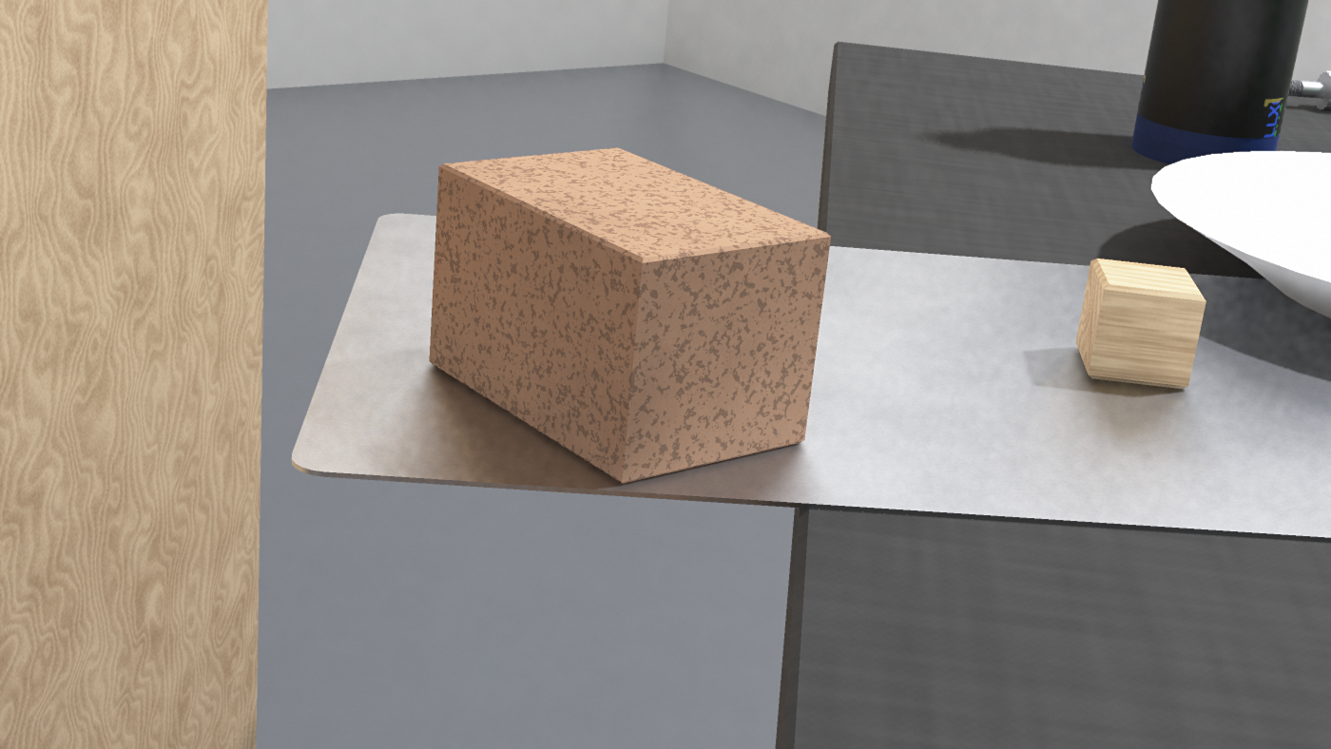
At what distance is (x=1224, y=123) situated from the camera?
0.735m

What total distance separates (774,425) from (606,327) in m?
0.052

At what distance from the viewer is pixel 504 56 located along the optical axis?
4280mm

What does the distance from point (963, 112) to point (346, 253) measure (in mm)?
2169

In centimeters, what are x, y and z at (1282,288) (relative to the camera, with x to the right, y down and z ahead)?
(19.2, -2.7, 56.7)

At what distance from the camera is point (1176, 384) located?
1.591 ft

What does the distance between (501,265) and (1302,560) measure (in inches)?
7.44

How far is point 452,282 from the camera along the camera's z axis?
17.21 inches

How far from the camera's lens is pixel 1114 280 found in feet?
1.581

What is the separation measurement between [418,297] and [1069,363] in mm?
179

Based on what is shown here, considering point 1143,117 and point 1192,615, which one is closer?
point 1192,615

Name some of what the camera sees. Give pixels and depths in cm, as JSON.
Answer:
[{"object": "cube", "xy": [1140, 323], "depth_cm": 48.0}]

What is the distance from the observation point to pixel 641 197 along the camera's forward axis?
422 millimetres

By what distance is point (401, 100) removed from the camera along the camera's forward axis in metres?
3.930

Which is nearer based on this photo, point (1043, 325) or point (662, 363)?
point (662, 363)

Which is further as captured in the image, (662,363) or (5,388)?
(5,388)

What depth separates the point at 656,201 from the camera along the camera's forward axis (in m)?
0.419

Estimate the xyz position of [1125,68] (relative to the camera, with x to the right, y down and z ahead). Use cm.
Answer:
(89.3, -59.3, 353.1)
